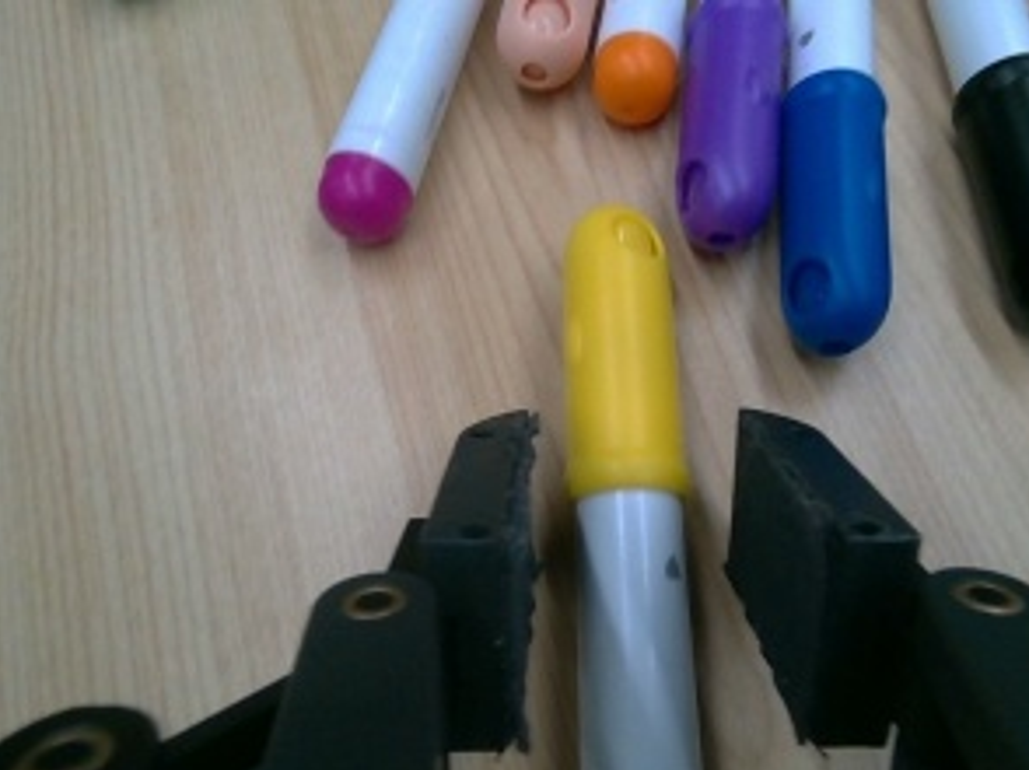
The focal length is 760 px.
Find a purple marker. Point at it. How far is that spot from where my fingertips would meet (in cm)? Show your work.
Where the fingertips would meet: pixel (629, 465), depth: about 11.2 cm
Purple marker: pixel (722, 180), depth: about 11.9 cm
Ahead = object depth - fingertip depth = 11.9 - 11.2 = 0.7 cm
Right of the fingertips: about 1.5 cm
Down from the fingertips: about -4.4 cm
Total distance = sqrt(ahead^2 + right^2 + down^2) = sqrt(0.7^2 + 1.5^2 + (-4.4)^2) = 4.7 cm
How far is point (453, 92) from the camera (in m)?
0.144
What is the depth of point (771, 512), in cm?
7.9
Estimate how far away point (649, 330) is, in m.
0.111
